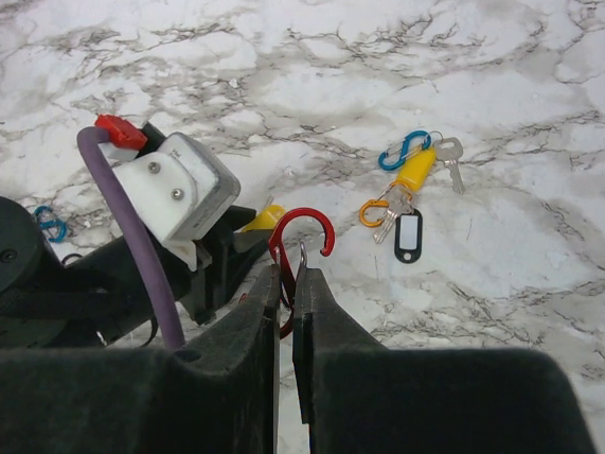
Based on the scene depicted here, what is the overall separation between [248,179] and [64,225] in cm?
19.3

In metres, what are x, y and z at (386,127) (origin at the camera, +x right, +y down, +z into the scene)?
(0.078, -0.092, 0.386)

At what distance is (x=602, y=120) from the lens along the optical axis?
0.348 m

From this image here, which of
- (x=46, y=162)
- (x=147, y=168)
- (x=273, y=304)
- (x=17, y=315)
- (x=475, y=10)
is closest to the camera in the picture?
(x=273, y=304)

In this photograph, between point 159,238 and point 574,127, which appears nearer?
point 159,238

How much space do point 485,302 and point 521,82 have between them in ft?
0.675

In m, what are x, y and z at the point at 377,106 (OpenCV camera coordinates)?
(0.072, -0.114, 0.394)

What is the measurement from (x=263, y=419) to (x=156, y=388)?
34 millimetres

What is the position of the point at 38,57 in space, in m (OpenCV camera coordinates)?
(-0.318, -0.204, 0.503)

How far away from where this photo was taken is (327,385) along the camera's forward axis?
0.108ft

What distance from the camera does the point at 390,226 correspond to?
0.356 m

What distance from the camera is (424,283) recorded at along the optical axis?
1.109 feet

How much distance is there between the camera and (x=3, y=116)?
0.484 meters

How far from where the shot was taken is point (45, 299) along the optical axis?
190 millimetres

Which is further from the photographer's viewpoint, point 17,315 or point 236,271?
point 236,271

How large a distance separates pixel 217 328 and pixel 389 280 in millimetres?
269

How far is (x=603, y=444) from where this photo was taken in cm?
28.3

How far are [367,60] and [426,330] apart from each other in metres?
0.263

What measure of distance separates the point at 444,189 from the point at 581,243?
114 mm

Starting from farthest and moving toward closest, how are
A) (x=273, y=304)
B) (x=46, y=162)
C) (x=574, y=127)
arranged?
(x=46, y=162) → (x=574, y=127) → (x=273, y=304)

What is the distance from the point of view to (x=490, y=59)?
386 mm

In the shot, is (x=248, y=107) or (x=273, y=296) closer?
(x=273, y=296)

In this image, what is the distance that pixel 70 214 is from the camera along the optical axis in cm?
42.6
